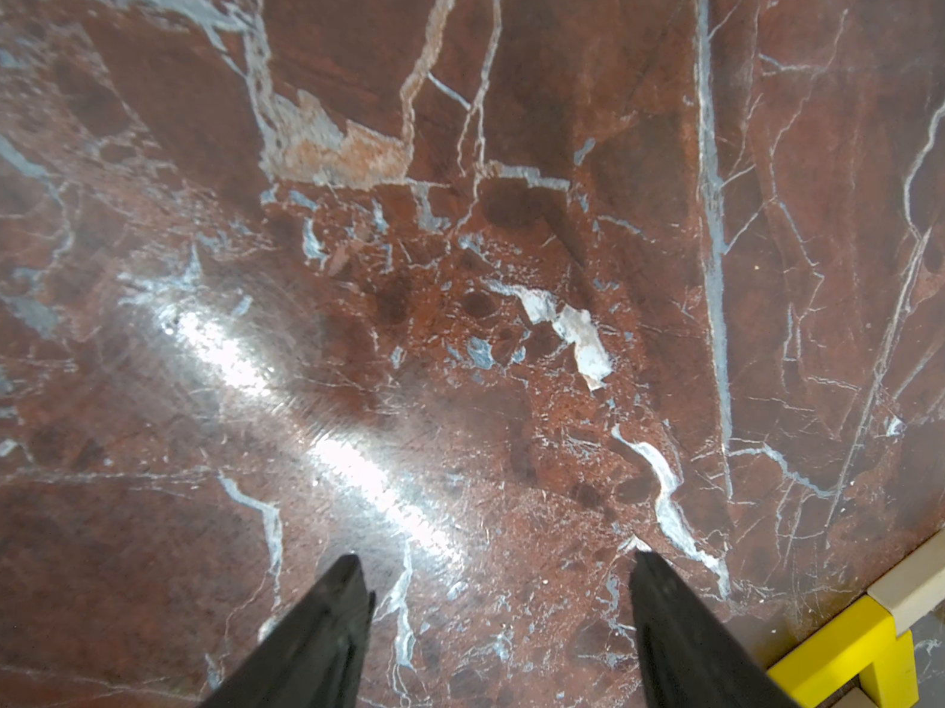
Work out how the tool tip must move in its own frame to touch the yellow building block at (891, 674). (Unit: mm) A rough figure will do. Digits only. Positive means right and up and forward. -> 248, -200, 77
